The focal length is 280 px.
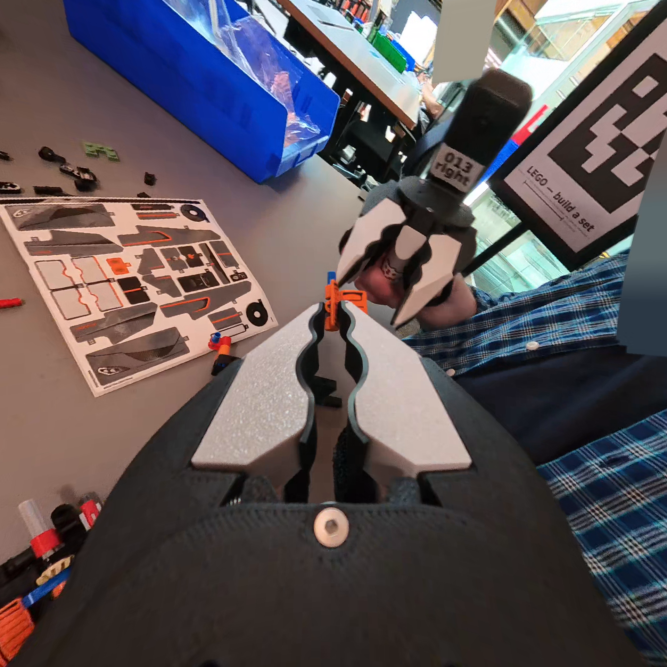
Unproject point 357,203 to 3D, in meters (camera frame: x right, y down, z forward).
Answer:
(0.045, -0.248, 0.533)

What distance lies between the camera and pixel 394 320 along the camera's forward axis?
0.18 meters

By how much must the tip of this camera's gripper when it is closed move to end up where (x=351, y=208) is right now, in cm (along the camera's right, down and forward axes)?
(3.2, -21.1, 35.7)

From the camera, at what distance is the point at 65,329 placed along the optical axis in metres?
0.18

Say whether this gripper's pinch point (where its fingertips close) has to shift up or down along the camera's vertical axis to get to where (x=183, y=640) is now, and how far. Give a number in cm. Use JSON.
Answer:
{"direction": "down", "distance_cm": 5.7}

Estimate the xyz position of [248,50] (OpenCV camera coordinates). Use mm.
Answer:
(-126, -419, 414)

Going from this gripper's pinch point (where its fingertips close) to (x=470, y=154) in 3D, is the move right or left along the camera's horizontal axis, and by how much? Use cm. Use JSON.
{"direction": "right", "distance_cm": 10.8}

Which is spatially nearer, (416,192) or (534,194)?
(416,192)

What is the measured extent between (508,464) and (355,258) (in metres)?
0.15

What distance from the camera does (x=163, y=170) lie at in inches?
11.95

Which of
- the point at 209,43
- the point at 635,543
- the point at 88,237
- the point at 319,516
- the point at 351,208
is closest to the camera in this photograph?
the point at 319,516

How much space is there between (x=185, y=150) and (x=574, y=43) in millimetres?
6014

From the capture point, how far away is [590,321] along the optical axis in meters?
0.24

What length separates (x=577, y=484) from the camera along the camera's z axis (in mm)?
172

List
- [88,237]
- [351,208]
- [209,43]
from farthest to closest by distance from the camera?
1. [351,208]
2. [209,43]
3. [88,237]

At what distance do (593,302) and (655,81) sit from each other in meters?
0.44

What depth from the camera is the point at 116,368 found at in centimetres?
18.6

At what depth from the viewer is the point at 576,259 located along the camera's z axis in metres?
0.52

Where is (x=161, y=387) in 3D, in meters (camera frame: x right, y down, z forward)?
(-0.121, 0.038, 0.196)

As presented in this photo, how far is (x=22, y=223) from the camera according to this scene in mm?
196

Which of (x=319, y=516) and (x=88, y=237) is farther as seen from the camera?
(x=88, y=237)

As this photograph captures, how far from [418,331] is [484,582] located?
0.39 meters

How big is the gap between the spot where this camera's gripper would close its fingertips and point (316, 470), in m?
0.15

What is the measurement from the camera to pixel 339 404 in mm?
263

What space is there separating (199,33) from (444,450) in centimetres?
43.0

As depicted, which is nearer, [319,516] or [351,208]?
[319,516]

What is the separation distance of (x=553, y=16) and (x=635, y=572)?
682.7cm
